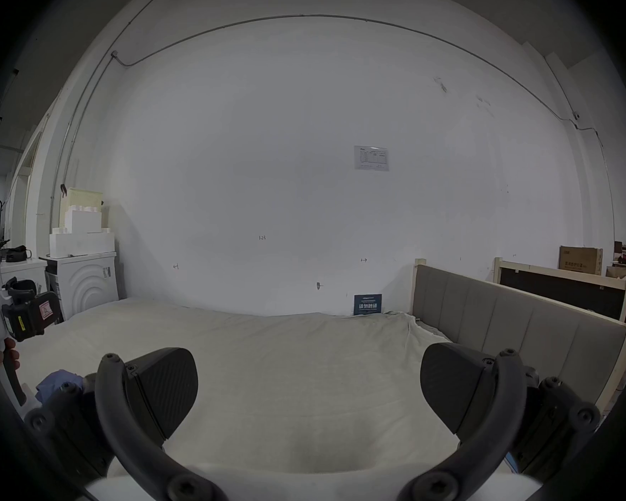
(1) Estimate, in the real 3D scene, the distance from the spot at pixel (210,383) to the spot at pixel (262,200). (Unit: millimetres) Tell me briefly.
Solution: Close to 984 mm.
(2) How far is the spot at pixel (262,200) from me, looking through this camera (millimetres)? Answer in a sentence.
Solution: The spot at pixel (262,200) sits about 1165 mm away.
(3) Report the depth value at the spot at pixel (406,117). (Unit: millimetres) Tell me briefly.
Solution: 1123 mm from the camera.
